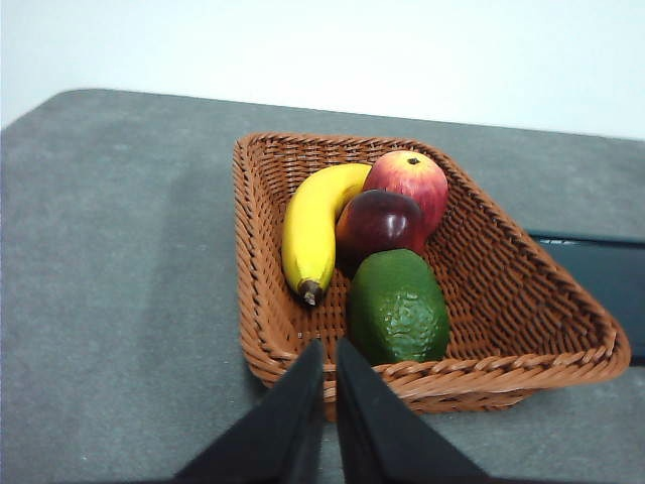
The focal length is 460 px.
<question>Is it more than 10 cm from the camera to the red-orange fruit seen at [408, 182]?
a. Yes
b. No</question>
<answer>a.</answer>
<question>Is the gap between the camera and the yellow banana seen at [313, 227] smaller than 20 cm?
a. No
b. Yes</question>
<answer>a.</answer>
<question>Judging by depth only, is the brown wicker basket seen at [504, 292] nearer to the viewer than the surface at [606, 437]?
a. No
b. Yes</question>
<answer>a.</answer>
